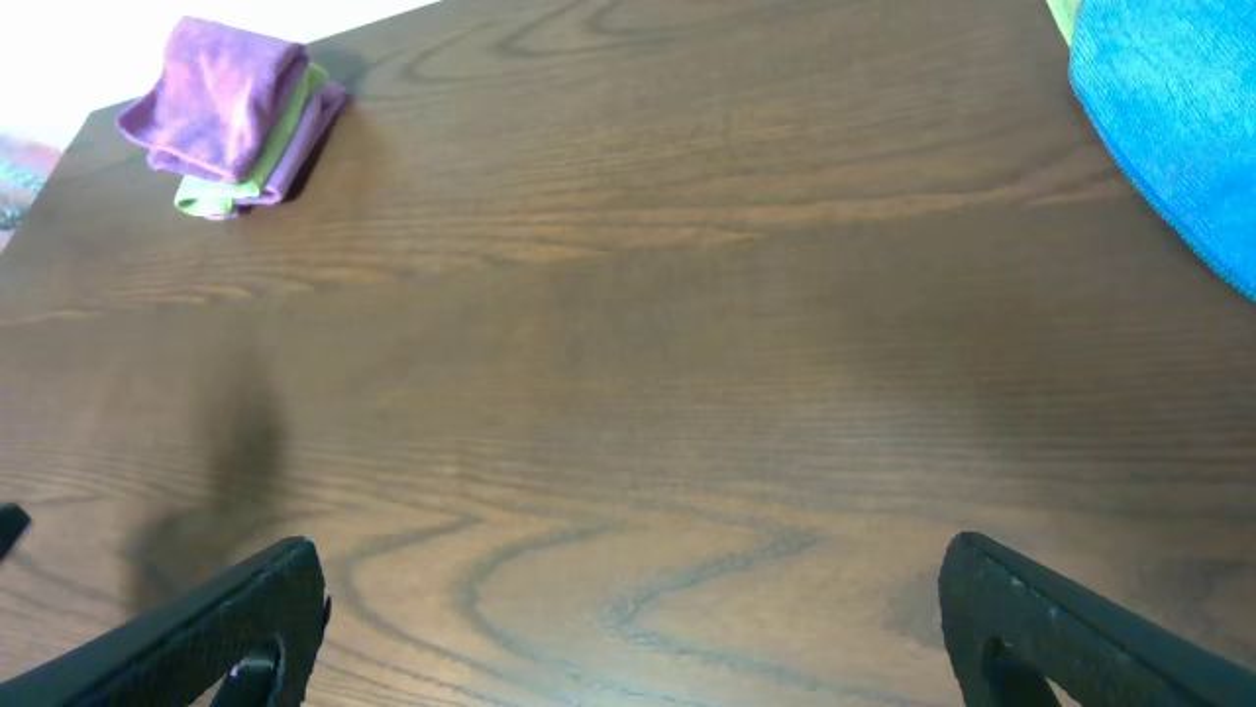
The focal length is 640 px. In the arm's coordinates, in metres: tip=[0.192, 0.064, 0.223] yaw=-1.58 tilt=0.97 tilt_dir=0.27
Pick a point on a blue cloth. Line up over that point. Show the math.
Blue cloth: at (1162, 61)
Where the gripper would land: (815, 653)
Error right in the image ~ 0.212 m
Error up in the image ~ 0.276 m
Image right, in the arm's axes = (cos(yaw), sin(yaw)) = (cos(-1.58), sin(-1.58)) = (-0.009, -1.000)
Image up, in the arm's axes = (-sin(yaw), cos(yaw)) = (1.000, -0.009)
Move = error right * image right + error up * image up = 0.212 * (-0.009, -1.000) + 0.276 * (1.000, -0.009) = (0.274, -0.214) m
Target = tip + move = (0.192, 0.064) + (0.274, -0.214) = (0.466, -0.150) m
Length of the move = sqrt(0.274**2 + (-0.214)**2) = 0.348 m
Lined up before moving (within 0.02 m)? 0.348 >= 0.02, so no
